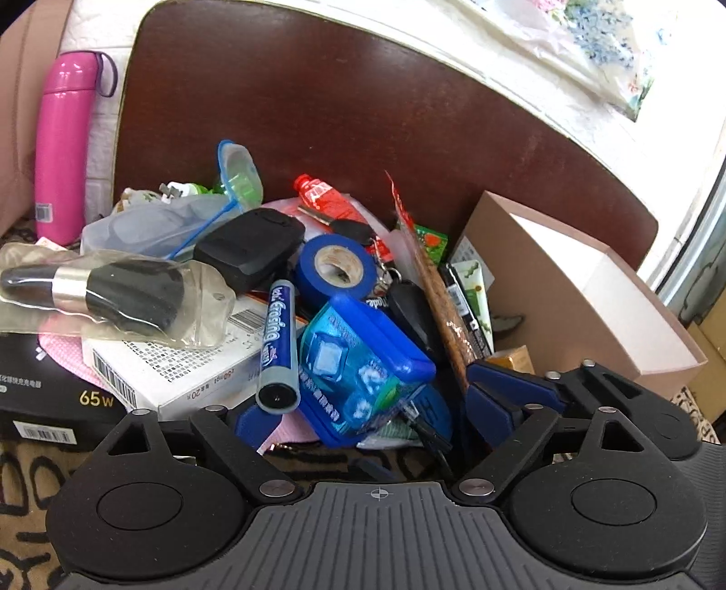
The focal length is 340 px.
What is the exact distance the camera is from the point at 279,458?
0.566 ft

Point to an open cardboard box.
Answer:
(581, 290)

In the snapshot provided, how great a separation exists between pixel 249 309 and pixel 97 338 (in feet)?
0.28

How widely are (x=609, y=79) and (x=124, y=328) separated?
535mm

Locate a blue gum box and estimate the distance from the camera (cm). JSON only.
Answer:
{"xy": [363, 363], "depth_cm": 14.3}

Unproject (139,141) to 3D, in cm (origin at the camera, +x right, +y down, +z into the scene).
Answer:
(-23.3, -16.5, 24.3)

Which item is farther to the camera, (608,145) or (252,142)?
(608,145)

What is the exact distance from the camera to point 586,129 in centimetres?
37.2

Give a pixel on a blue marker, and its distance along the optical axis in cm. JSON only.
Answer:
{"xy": [279, 344], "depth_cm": 13.7}

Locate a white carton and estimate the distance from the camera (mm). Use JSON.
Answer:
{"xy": [172, 363], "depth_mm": 117}

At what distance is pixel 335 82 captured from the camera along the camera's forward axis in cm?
26.4

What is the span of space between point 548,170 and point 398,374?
0.37 meters

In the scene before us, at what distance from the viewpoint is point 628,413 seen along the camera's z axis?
0.12m

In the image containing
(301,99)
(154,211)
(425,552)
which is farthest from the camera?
(301,99)

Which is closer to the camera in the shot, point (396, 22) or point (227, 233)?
point (227, 233)

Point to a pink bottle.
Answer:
(64,150)

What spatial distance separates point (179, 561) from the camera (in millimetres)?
36

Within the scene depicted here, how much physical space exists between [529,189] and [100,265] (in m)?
0.44

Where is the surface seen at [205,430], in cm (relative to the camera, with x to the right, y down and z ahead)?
(-4.6, 3.3, 8.0)

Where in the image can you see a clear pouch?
(90, 295)

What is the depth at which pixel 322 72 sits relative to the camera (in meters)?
0.26

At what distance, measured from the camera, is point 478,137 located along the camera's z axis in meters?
0.33

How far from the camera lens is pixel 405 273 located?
0.831 ft
